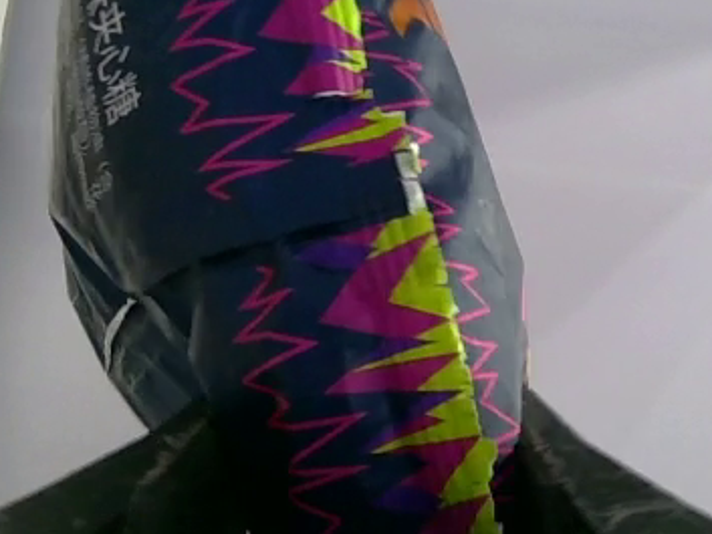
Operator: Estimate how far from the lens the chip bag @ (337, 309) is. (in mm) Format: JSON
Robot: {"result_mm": 103}
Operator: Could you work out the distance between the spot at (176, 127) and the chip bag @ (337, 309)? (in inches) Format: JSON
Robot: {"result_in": 1.4}
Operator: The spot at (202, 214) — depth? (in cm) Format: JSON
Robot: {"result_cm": 11.0}
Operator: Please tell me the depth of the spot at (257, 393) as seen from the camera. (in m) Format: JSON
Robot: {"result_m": 0.106}
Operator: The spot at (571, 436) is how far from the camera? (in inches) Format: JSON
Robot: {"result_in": 4.1}
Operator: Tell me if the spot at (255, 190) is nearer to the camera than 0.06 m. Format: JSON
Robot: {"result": false}
